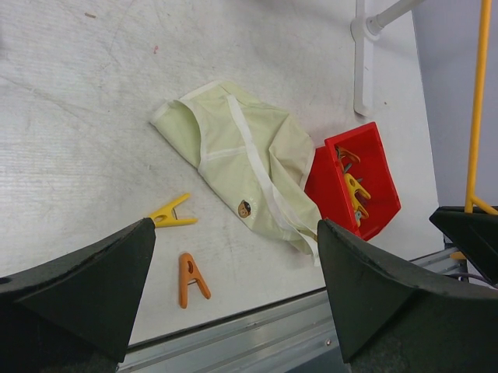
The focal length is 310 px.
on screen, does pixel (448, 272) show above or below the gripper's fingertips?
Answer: Below
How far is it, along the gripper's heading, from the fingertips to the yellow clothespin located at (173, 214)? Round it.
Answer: Approx. 11 cm
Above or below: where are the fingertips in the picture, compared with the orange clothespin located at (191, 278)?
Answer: Above
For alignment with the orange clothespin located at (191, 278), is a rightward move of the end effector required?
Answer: No
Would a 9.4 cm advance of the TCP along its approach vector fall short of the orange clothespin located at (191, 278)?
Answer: No
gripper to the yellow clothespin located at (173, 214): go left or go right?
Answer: Left
